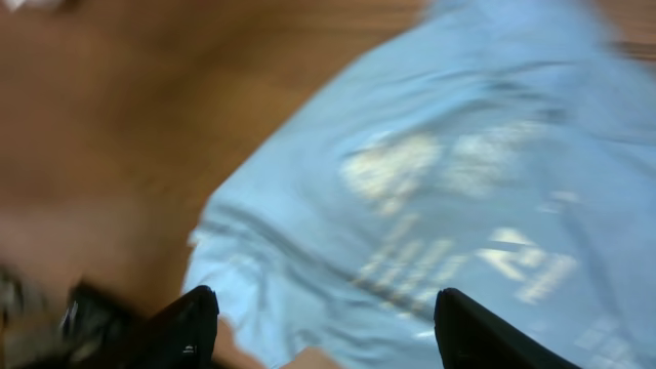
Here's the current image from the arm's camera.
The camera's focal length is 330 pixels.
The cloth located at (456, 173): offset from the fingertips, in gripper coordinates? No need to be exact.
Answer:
Right: 125 mm, down: 53 mm and forward: 223 mm
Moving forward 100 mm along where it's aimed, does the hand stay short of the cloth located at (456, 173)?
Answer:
Yep
